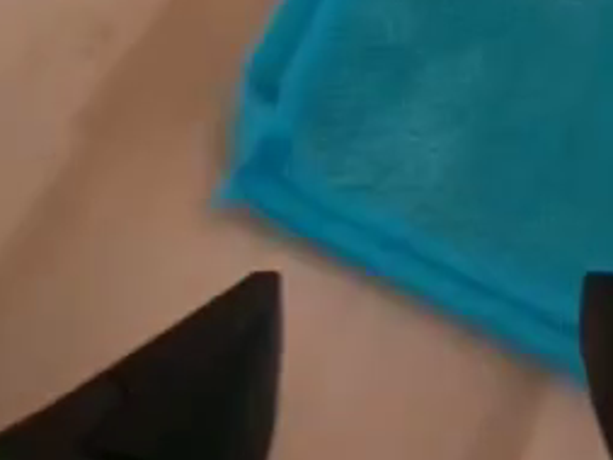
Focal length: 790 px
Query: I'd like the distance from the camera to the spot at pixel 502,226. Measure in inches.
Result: Estimated at 8.4in.
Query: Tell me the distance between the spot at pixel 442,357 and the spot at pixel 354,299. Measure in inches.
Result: roughly 1.1in
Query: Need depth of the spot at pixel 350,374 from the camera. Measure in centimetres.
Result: The depth is 19.9cm.
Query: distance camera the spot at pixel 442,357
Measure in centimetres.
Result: The spot at pixel 442,357 sits about 20.6cm away.
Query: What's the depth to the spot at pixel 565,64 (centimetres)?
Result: Estimated at 23.3cm.
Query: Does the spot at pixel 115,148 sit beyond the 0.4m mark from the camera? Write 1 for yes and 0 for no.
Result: 0
